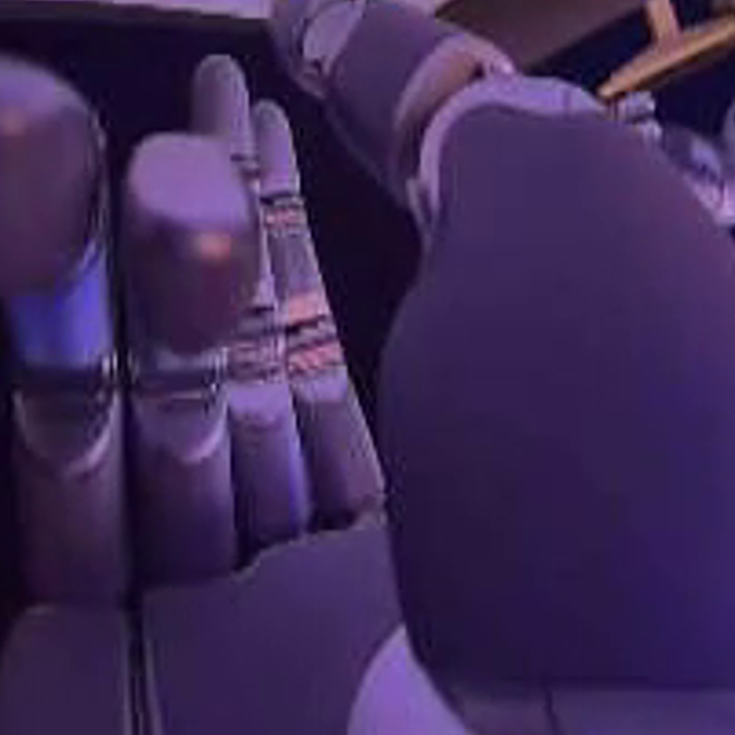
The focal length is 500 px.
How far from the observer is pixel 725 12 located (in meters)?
1.184

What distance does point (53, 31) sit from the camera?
0.174 m

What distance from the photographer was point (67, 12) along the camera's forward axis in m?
0.172

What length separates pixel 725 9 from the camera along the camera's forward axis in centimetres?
117.8
